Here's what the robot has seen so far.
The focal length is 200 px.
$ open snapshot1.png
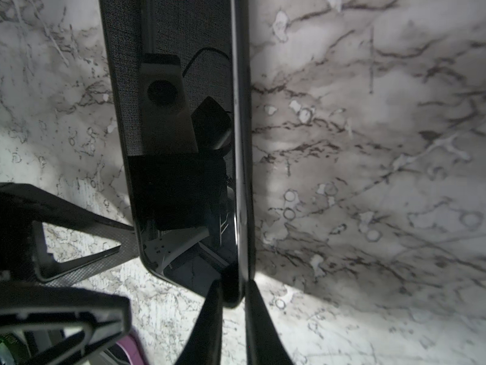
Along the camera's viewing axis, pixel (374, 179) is 0.079 m out.
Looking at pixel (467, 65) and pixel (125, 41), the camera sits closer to pixel (467, 65).
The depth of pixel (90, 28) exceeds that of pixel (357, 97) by 0.033 m.
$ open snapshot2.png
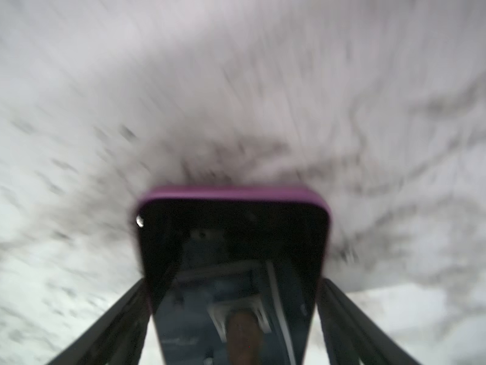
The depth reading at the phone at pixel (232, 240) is 0.082 m.
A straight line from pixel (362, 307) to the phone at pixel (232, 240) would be 0.077 m long.
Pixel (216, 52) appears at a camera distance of 0.064 m.
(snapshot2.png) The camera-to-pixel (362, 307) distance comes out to 0.106 m.
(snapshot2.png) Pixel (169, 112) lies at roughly 0.070 m from the camera.
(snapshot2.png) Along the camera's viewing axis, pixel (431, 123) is 0.074 m out.
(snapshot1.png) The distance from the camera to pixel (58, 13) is 0.112 m.
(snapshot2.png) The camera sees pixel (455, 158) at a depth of 0.079 m.
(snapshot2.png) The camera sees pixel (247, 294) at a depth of 0.091 m.
